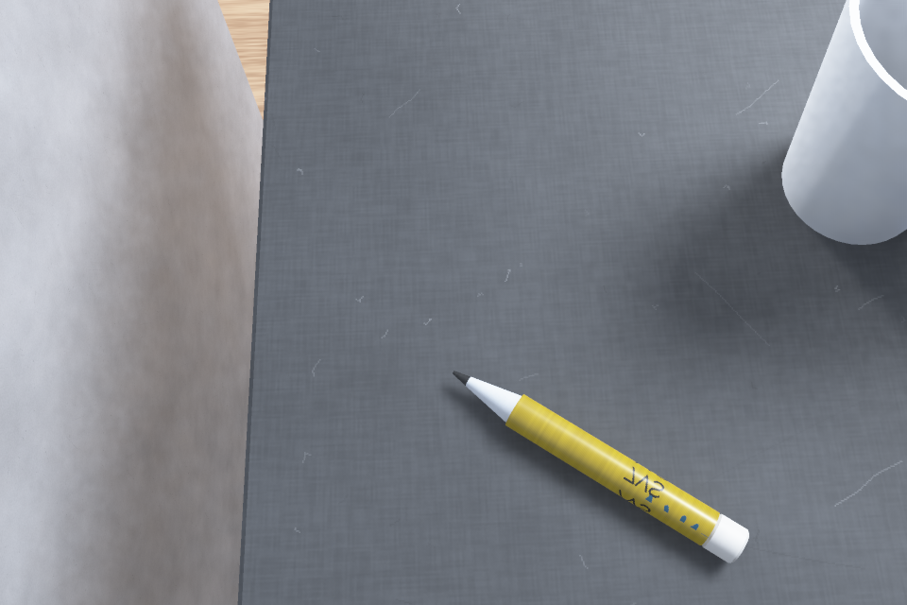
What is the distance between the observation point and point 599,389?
33.8 cm

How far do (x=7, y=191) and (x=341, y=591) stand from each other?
0.904 ft

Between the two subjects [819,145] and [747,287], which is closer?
[819,145]

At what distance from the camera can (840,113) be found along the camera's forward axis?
0.299 meters

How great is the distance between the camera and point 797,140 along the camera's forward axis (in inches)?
13.57

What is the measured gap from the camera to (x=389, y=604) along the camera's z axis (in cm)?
31.0

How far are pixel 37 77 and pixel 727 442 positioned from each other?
15.82 inches

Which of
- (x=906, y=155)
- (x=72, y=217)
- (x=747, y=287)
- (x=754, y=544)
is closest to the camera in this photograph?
(x=906, y=155)

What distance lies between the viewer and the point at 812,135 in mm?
325

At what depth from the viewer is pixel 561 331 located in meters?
0.347

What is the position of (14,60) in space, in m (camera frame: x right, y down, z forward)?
(-0.227, -0.125, 0.455)

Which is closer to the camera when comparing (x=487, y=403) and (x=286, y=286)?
(x=487, y=403)

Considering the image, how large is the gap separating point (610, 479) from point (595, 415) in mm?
29

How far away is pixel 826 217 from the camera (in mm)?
349

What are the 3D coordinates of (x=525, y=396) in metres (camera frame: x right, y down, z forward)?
(0.027, 0.035, 0.327)

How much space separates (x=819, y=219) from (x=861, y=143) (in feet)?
0.198

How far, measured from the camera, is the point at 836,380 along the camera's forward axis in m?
0.339
